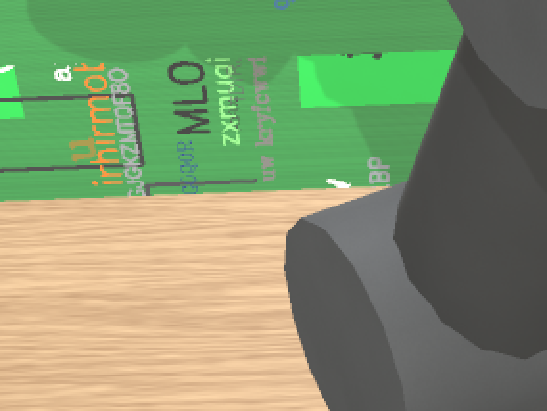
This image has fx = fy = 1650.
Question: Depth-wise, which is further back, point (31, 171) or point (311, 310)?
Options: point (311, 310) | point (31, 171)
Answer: point (31, 171)

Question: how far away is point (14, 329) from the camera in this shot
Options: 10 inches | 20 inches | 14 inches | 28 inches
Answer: 28 inches

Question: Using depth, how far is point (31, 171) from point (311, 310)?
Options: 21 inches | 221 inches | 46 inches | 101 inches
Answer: 21 inches

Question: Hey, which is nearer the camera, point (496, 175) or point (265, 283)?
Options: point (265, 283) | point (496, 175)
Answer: point (496, 175)

